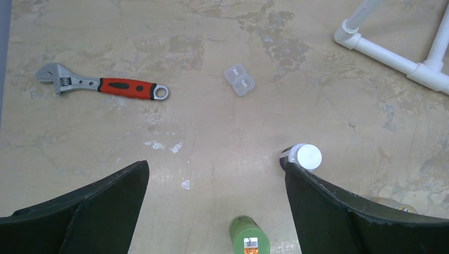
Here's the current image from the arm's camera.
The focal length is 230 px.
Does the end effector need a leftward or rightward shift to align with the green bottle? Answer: right
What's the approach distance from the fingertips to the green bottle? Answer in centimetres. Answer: about 1.4 cm
